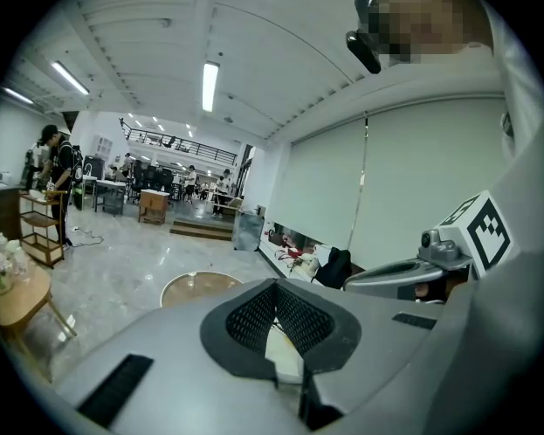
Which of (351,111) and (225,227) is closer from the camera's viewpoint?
(351,111)

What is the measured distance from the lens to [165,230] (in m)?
2.448

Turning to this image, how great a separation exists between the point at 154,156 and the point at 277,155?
538.5 centimetres

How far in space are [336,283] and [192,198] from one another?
228.76 inches

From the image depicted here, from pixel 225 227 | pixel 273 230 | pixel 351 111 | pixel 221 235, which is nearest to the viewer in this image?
pixel 351 111

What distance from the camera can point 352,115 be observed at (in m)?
1.391

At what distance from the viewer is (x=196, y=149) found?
4693 mm

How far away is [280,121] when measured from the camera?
96.45 inches

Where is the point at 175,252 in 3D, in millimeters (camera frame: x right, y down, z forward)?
(-1541, 556, 1800)

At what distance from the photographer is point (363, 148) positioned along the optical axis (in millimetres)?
1308

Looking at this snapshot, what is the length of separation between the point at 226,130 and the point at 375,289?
3.897m

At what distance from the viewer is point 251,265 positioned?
7.051 feet

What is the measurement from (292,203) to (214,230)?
2.075 m

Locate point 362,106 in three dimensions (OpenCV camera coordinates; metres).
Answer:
(1.136, -1.392, 1.146)

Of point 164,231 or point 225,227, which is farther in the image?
point 225,227

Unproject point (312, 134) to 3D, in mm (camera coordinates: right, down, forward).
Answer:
(752, -1564, 2166)

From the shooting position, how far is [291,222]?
2338 millimetres

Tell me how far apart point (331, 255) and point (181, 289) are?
4.417 ft

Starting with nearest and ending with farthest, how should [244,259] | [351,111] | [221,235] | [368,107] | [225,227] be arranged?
[368,107]
[351,111]
[244,259]
[221,235]
[225,227]

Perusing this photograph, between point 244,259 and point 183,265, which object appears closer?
point 183,265

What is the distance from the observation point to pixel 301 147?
2.394 metres

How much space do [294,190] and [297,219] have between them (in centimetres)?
56.1

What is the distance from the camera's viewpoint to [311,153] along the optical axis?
2138 mm
